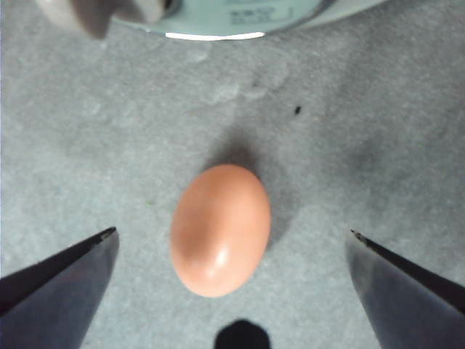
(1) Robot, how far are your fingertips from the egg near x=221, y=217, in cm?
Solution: Roughly 1.2 cm.
